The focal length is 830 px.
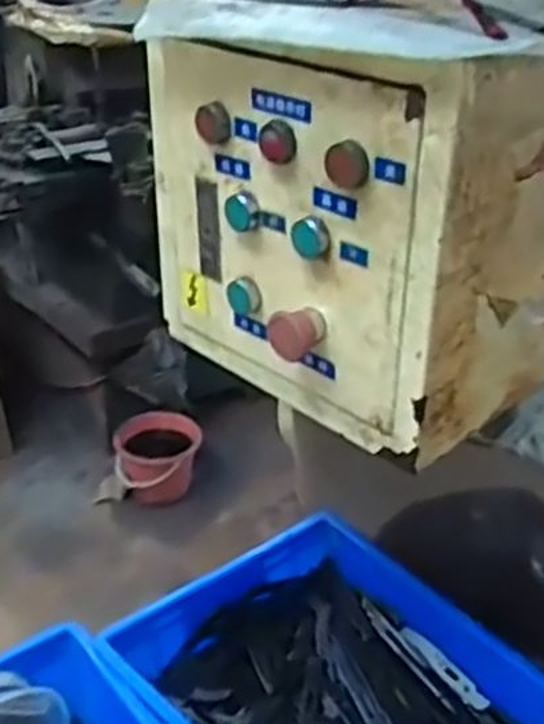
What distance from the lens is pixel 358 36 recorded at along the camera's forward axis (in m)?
0.48

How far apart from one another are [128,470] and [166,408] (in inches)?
7.58

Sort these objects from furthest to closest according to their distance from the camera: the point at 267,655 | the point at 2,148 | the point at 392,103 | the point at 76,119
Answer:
1. the point at 76,119
2. the point at 2,148
3. the point at 267,655
4. the point at 392,103

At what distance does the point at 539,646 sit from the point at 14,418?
1733 mm

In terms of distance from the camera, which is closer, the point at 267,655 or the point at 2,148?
the point at 267,655

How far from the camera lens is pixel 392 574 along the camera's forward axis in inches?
35.24

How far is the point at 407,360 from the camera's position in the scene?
566 millimetres

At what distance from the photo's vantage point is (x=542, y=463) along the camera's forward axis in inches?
28.68

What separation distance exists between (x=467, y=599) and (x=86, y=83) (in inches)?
70.56

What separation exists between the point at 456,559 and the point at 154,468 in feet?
4.50

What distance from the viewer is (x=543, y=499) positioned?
74.1cm

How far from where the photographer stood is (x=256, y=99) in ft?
1.89

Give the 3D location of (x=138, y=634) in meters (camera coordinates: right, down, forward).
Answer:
(-0.142, 0.289, 0.888)

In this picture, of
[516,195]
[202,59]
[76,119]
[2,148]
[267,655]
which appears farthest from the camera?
[76,119]

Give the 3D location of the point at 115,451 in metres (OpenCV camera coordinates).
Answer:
(-0.411, 0.234, 2.189)

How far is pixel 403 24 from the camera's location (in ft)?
1.66

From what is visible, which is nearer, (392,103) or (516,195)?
(392,103)

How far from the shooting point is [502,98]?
49.4 cm

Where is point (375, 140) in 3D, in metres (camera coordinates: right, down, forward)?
(0.064, -0.138, 0.516)

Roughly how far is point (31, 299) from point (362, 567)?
5.156 ft

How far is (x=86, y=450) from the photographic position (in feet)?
7.44

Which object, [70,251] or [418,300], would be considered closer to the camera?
[418,300]

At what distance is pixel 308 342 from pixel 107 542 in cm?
171.0
